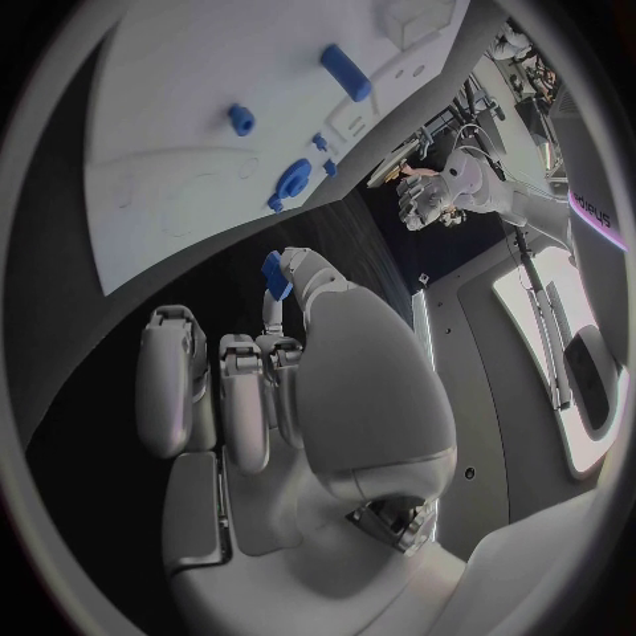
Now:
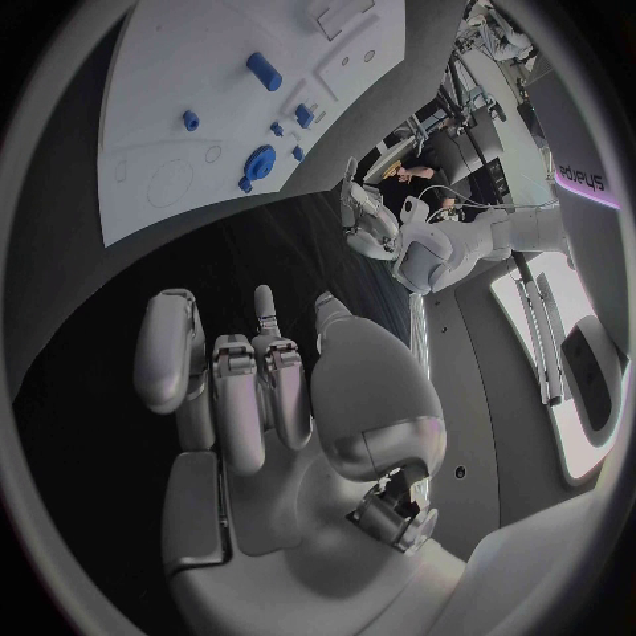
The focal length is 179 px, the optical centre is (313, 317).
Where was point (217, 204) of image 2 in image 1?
[242, 225]
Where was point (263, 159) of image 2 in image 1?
[299, 175]
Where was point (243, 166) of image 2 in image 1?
[276, 182]
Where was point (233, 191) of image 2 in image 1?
[261, 210]
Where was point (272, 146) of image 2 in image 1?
[308, 160]
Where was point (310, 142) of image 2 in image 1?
[341, 155]
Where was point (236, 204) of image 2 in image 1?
[260, 223]
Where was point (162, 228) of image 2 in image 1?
[179, 259]
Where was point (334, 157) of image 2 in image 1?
[354, 168]
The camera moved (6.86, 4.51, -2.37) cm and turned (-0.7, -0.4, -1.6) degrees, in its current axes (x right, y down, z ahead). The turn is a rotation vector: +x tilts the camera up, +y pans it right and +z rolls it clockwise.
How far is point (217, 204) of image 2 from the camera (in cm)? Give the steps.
In image 1: (242, 225)
Lens distortion: too large to triangulate
Estimated depth ≈ 27.6 cm
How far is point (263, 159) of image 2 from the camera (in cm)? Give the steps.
In image 1: (299, 175)
Lens distortion: too large to triangulate
Estimated depth ≈ 24.3 cm
